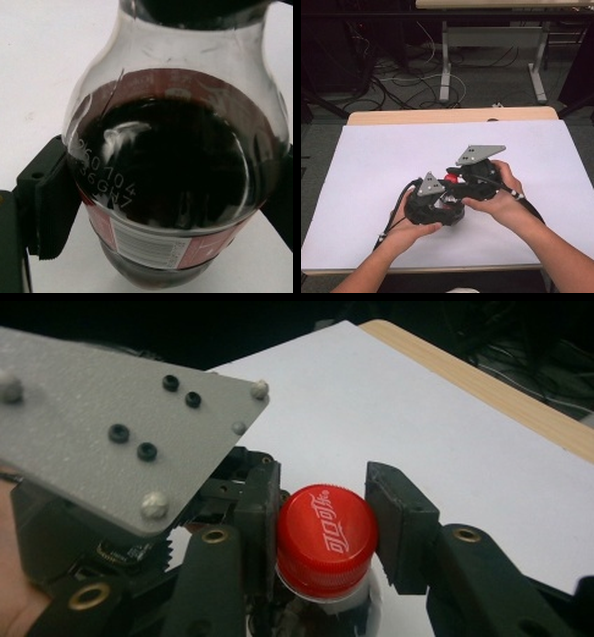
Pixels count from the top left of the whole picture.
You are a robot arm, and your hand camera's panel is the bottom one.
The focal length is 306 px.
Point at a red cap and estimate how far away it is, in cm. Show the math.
Pixel: (325, 530)
Opposite edges: (278, 542), (376, 545)
Apparent size = √((376 - 278)² + (545 - 542)²) = 98 px
Real size ≈ 3.2 cm
Depth = focal length × real size / apparent size = 306 × 3.2 / 98 = 10.0 cm
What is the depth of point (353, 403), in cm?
41.6
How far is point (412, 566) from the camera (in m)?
0.09
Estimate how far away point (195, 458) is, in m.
0.07
